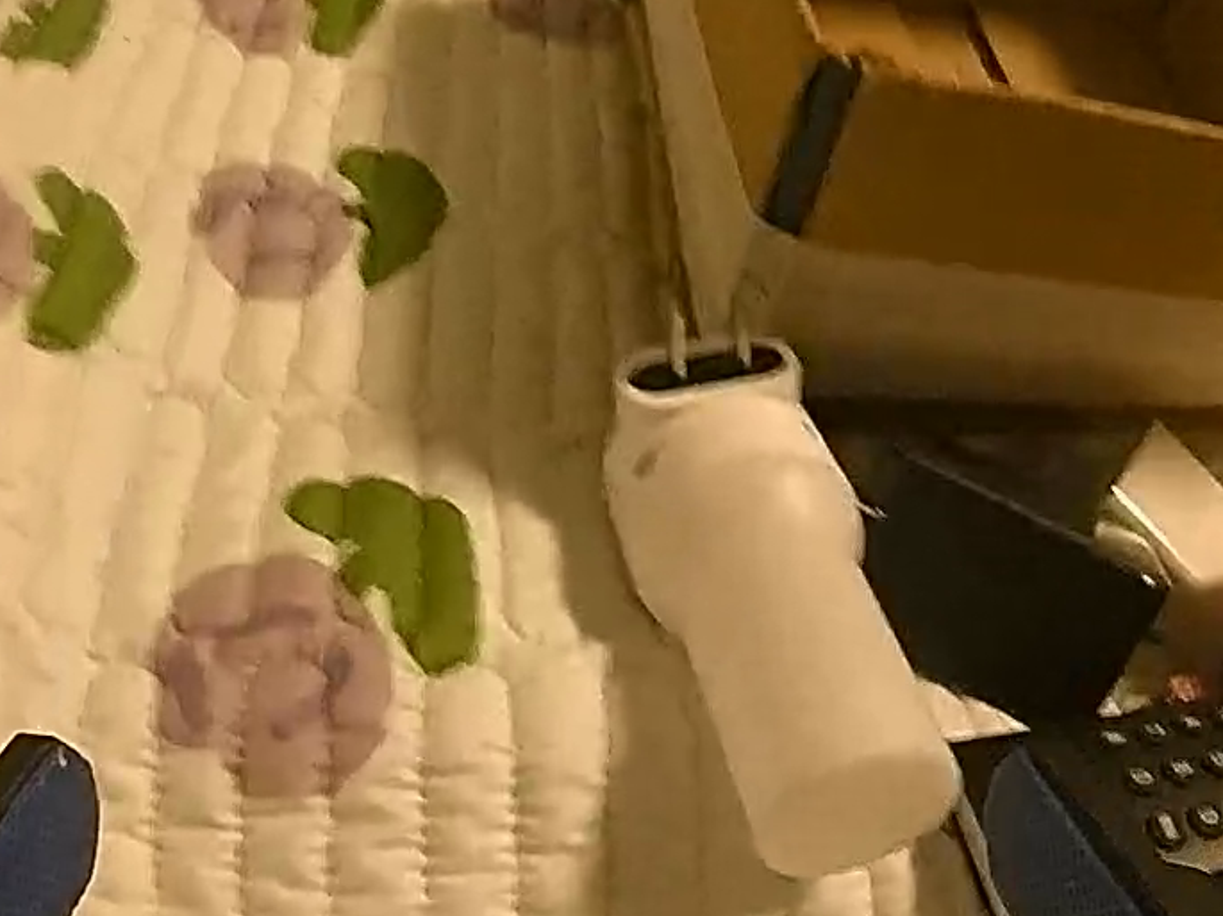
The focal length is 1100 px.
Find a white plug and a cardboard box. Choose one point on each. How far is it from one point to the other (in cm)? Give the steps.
White plug: pixel (734, 507), depth ≈ 18.6 cm
Cardboard box: pixel (1041, 168), depth ≈ 17.8 cm
Difference across the image ≈ 8.2 cm
Depth difference = 18.6 − 17.8 = 0.8 cm
Straight-line distance = √(difference across the image² + depth difference²) = √(8.2² + 0.8²) = 8.2 cm
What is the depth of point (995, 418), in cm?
24.4
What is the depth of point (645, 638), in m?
0.195
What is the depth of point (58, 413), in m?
0.198
